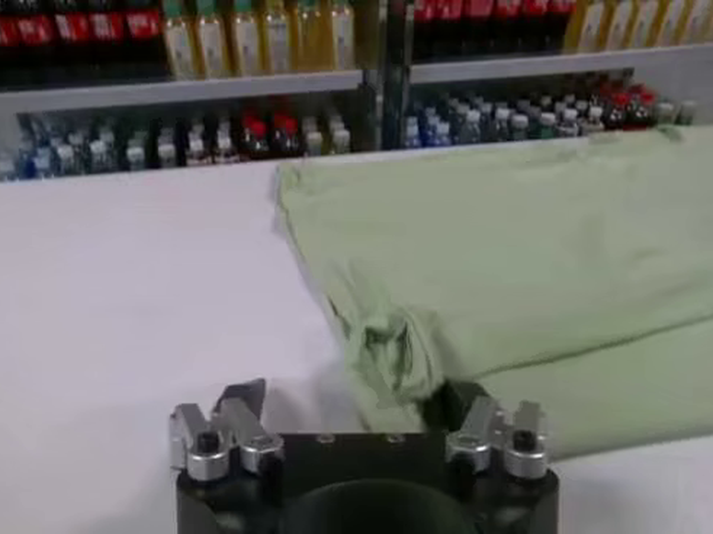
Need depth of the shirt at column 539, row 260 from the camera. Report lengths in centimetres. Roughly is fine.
34 centimetres
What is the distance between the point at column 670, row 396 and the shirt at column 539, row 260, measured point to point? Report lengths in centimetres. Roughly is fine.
12 centimetres
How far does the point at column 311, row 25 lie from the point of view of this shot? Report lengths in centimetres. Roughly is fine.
108 centimetres
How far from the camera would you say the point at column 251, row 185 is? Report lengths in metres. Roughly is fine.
0.43 metres
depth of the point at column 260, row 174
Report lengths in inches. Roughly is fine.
17 inches
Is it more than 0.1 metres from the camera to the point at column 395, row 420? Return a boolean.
True
